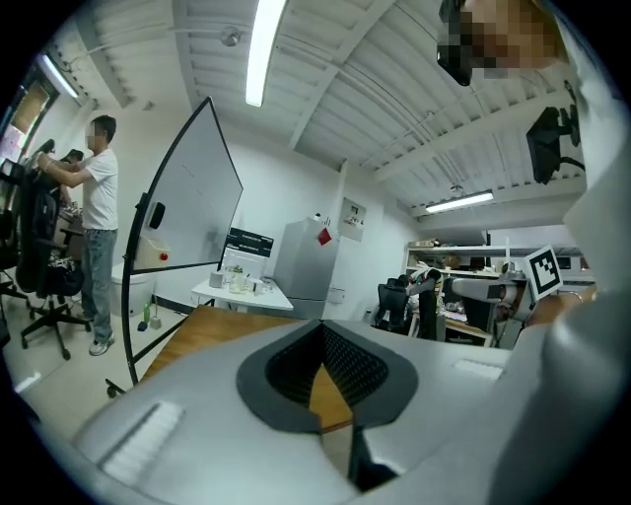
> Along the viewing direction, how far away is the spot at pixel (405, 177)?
7.7 ft
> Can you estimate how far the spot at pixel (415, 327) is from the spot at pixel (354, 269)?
4.0 ft
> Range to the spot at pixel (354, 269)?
7.5 ft
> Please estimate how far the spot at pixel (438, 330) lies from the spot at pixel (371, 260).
5.0 ft
